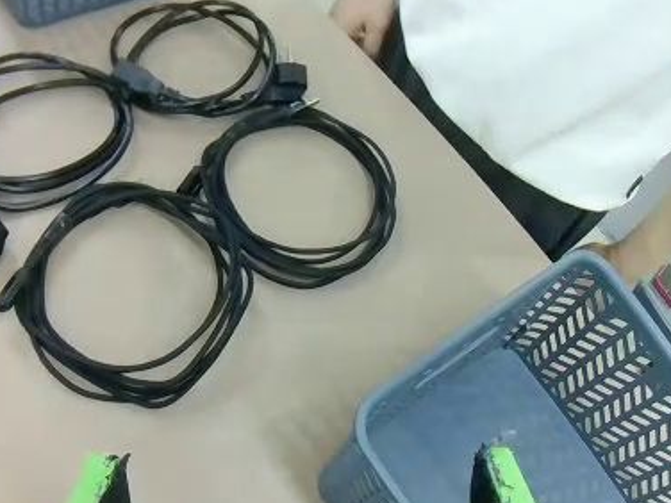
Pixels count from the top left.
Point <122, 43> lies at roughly 57.4 cm from the camera.
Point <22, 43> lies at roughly 54.5 cm from the camera.
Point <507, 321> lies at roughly 42.4 cm from the camera.
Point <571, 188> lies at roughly 60.9 cm from the camera.
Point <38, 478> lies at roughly 36.1 cm from the camera.
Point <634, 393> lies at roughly 42.2 cm from the camera.
